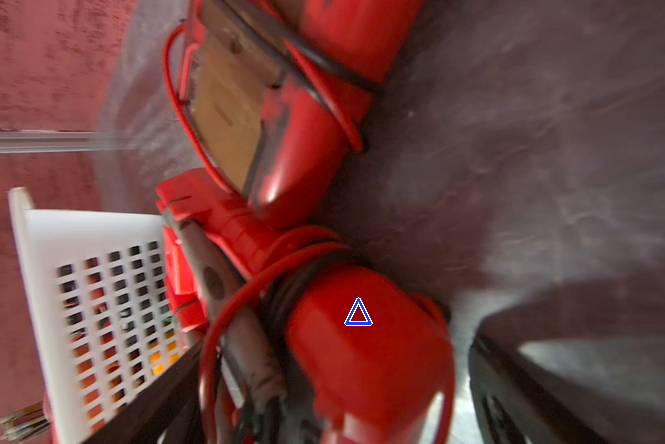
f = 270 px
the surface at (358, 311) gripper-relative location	0.2 in to the right, 1.0 in up, 0.2 in back
